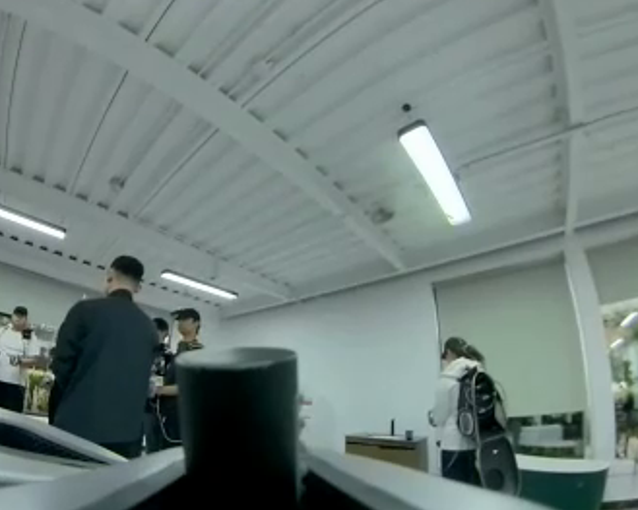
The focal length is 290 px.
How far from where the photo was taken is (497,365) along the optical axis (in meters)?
2.913

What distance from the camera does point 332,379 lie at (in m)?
3.832

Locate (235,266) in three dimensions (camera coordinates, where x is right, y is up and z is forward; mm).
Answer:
(-1114, -145, 3836)

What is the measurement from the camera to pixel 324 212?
295.9 cm

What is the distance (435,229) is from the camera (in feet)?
10.733

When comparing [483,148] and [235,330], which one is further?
[235,330]

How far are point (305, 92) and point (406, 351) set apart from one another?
9.836ft

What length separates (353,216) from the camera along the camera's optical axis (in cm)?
275.8

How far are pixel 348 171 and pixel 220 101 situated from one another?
3.833 ft

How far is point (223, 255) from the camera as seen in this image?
11.905 ft

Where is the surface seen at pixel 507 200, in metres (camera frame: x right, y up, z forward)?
(1.860, 0.564, 2.794)

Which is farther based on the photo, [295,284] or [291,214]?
[295,284]

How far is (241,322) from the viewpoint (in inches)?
203.48

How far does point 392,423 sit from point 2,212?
181.89 inches

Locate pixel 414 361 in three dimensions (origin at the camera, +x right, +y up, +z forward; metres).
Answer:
(1.173, -1.241, 3.386)

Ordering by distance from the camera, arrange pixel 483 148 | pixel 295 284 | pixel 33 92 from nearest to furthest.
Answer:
1. pixel 33 92
2. pixel 483 148
3. pixel 295 284

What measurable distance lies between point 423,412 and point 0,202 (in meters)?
5.427

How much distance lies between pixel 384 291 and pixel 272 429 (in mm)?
4046

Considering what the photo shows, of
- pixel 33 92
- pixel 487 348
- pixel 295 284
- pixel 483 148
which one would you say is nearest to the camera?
pixel 33 92

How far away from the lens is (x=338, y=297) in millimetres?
4347

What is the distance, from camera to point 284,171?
2120 millimetres

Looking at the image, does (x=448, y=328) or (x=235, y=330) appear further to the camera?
(x=235, y=330)

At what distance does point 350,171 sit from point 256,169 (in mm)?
765
